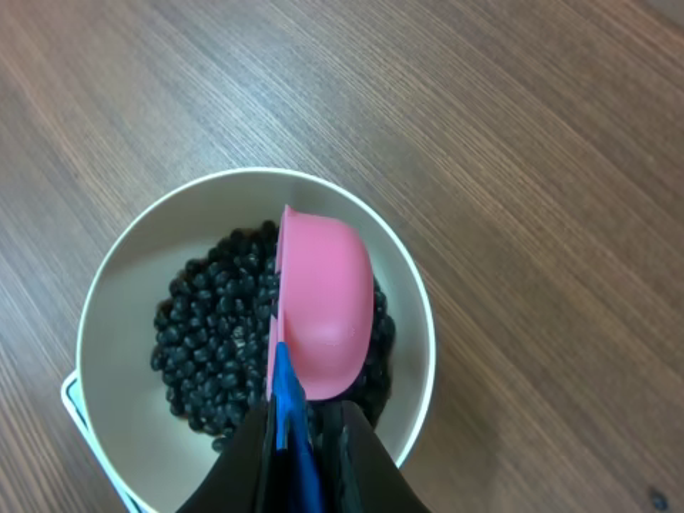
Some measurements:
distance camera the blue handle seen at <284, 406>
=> I'd say 84 mm.
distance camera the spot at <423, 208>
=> I'd say 313 mm.
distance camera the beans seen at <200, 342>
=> I'd say 252 mm.
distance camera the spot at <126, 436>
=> I'd say 217 mm.
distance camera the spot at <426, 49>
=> I'd say 337 mm.
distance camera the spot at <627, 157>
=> I'd say 305 mm.
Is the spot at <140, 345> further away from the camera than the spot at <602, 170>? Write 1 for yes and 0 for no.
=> 0
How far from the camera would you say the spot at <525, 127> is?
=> Its depth is about 316 mm.
